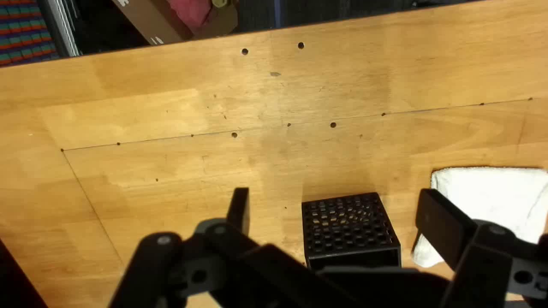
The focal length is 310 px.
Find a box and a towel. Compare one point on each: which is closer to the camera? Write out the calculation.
Box: pixel (349, 225), depth ~ 49.6 cm
Towel: pixel (492, 200), depth ~ 54.6 cm
Compare the depths: 49.6 < 54.6
Closer: box
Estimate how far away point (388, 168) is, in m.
0.532
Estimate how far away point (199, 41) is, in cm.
45.5
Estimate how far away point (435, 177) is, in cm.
53.1
